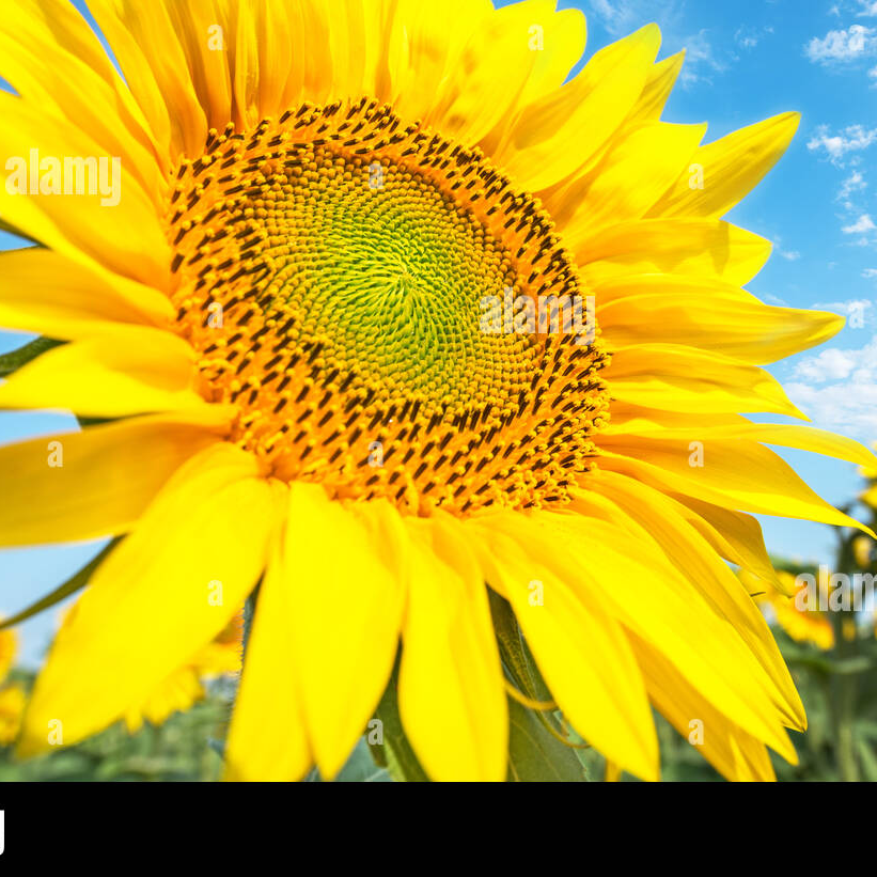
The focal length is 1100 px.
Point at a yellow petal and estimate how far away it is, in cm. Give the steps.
Pixel: (158, 594)
Edge pixels: (31, 752), (255, 460)
Span in pixels = sqrt((255 - 31)^2 + (752 - 460)^2) = 368 px
Physical span: about 7.5 cm
Distance from the camera = focal length * physical span / span in pixels = 1100 * 7.5 / 368 = 22.4 cm
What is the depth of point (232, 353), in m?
0.287
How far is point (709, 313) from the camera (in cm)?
37.2
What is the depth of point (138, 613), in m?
0.221
